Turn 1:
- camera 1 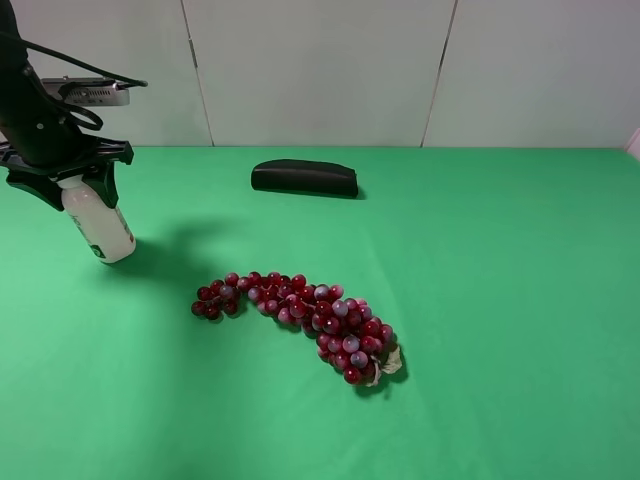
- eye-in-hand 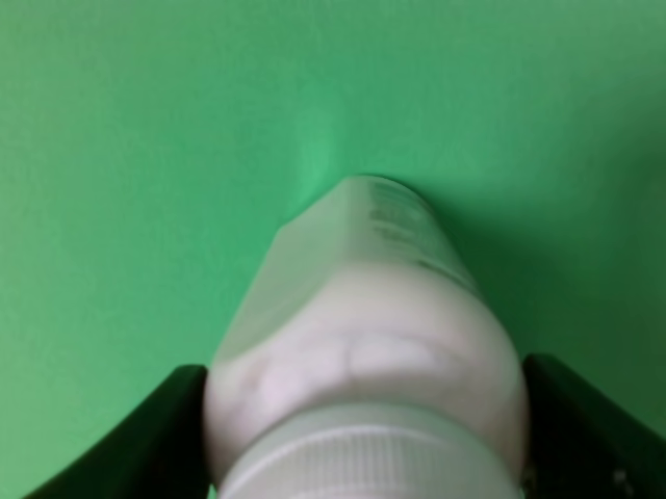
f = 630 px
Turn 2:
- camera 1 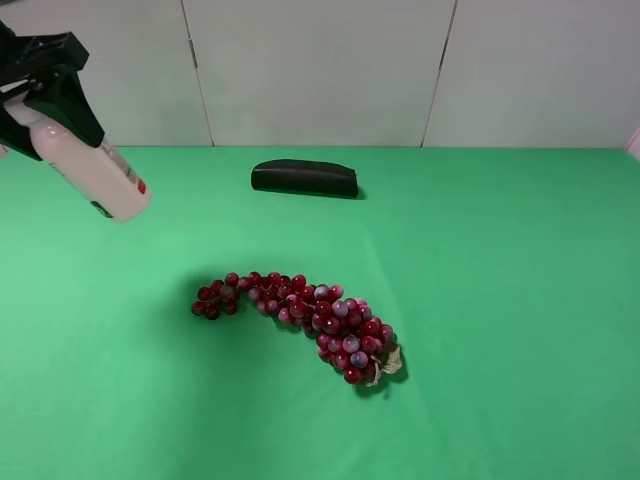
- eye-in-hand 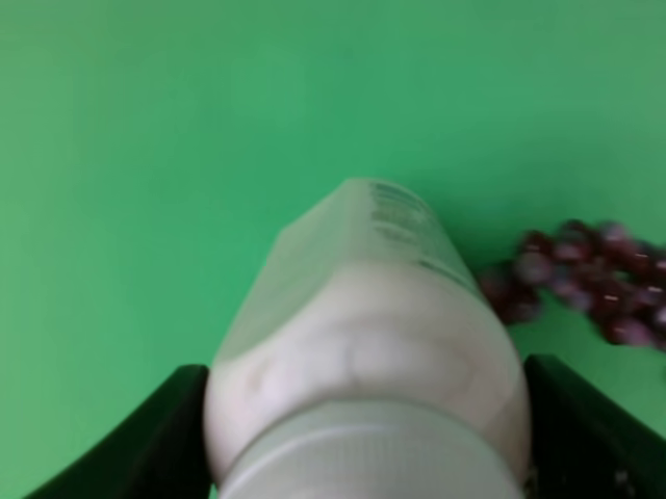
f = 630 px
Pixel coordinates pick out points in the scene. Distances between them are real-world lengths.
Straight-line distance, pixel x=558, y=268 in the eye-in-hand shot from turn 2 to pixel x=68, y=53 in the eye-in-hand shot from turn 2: 264 millimeters.
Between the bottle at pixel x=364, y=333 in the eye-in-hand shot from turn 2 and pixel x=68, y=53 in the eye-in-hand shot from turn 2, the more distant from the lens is pixel x=68, y=53 in the eye-in-hand shot from turn 2.
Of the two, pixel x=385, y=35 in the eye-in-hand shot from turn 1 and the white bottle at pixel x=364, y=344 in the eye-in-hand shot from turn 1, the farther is pixel x=385, y=35 in the eye-in-hand shot from turn 1.
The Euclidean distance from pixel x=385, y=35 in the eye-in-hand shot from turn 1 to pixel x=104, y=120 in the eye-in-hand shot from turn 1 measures 91 millimeters.
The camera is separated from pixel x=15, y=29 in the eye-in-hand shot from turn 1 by 191 millimeters.
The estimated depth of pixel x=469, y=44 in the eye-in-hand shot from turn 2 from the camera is 337 millimeters.
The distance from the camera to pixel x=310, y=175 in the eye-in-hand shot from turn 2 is 328 millimeters.
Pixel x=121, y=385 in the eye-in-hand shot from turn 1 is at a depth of 224 millimeters.
